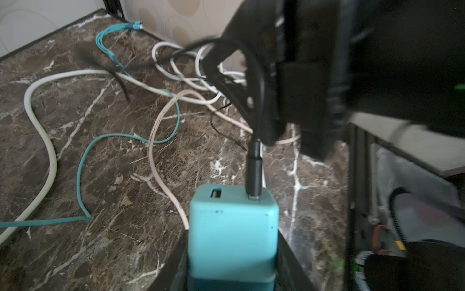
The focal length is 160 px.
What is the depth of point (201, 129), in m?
0.328
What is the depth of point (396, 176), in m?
0.384
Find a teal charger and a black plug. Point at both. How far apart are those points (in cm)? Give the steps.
Teal charger: at (233, 231), depth ≈ 7.1 cm
Black plug: at (254, 164), depth ≈ 7.9 cm
Difference across the image ≈ 2.9 cm
Depth difference = 7.9 - 7.1 = 0.8 cm
Distance = √(difference across the image² + depth difference²) = √(2.9² + 0.8²) = 3.0 cm
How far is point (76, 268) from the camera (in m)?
0.203
